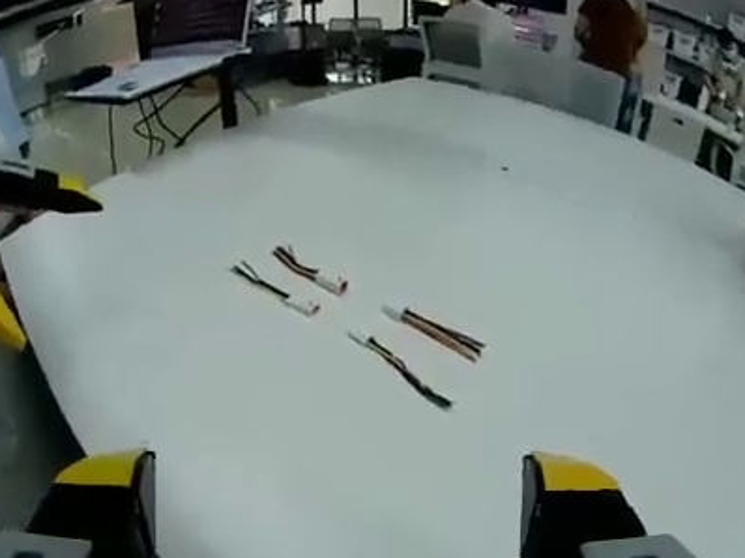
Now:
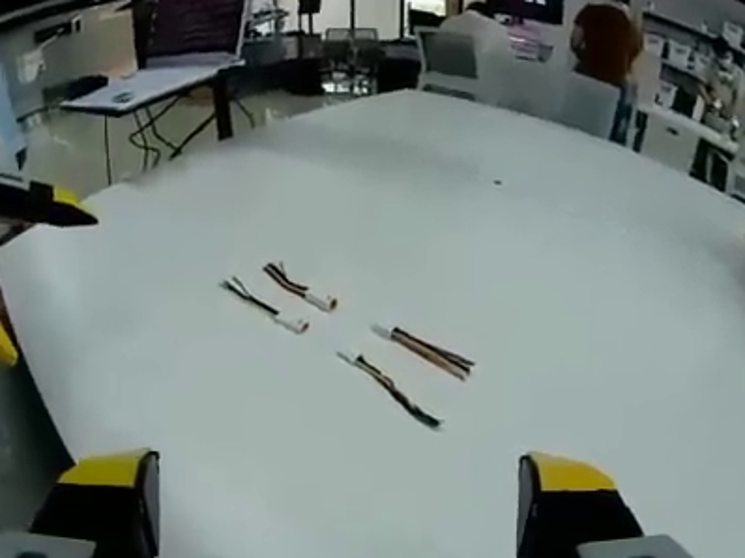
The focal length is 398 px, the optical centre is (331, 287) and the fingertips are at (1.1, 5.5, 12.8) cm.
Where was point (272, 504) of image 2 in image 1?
[278, 488]
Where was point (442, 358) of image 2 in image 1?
[453, 339]
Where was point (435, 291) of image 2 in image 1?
[443, 274]
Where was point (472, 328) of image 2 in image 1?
[481, 311]
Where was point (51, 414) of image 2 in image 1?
[57, 398]
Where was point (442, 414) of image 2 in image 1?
[454, 395]
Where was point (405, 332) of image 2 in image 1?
[415, 314]
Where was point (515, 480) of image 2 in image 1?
[519, 479]
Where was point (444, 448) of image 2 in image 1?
[454, 430]
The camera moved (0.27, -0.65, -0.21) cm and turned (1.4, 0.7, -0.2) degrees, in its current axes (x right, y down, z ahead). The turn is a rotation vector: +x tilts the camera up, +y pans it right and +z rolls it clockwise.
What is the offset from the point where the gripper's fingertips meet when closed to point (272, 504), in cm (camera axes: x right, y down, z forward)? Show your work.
In image 1: (278, 488)
Lens distortion: too large to triangulate
Estimated depth: about 19.7 cm
Right of the camera: about -3.3 cm
Down from the camera: about 12.2 cm
From the fingertips = (right, down, depth) - fingertips = (-3.3, 12.2, 19.7) - (1.1, 5.5, 12.8) = (-4.4, 6.7, 6.9) cm
Between the fingers? no
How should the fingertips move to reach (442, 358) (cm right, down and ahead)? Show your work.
In image 1: (453, 339)
Lens distortion: small
Corrected for the turn = (453, 339) rotated by (-1.4, -0.7, 0.2) degrees = (448, 349)
Disparity in y = 349 - 358 = -9 px, too small to triangulate
Estimated depth: about 28.2 cm
Right of the camera: about 8.2 cm
Down from the camera: about 5.3 cm
From the fingertips = (right, down, depth) - fingertips = (8.2, 5.3, 28.2) - (1.1, 5.5, 12.8) = (7.1, -0.2, 15.4) cm
Between the fingers? no
